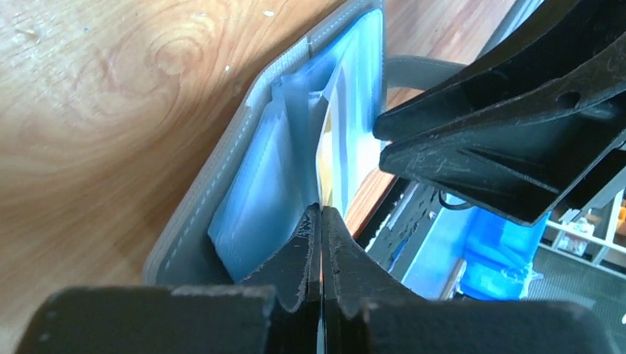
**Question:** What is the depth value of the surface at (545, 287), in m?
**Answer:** approx. 4.195 m

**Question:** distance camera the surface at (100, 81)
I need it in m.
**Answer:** approx. 0.095 m

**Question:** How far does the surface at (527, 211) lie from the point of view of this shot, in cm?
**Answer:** approx. 18.0 cm

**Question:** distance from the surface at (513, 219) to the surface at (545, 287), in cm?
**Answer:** approx. 483.7 cm

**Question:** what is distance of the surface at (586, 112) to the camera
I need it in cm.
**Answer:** approx. 14.7 cm

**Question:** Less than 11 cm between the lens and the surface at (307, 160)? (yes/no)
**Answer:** no

